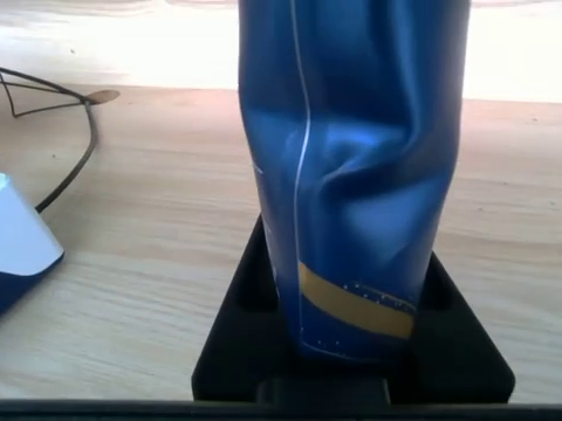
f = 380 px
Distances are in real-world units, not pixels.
Pixel (207, 207) and pixel (93, 68) are three hundred thirty-nine millimetres apart.
The Euclidean distance from pixel (205, 319) to pixel (122, 87) measures three hundred ninety-nine millimetres.
From the camera's viewpoint, the farther of pixel (461, 195) and pixel (122, 87) is pixel (122, 87).
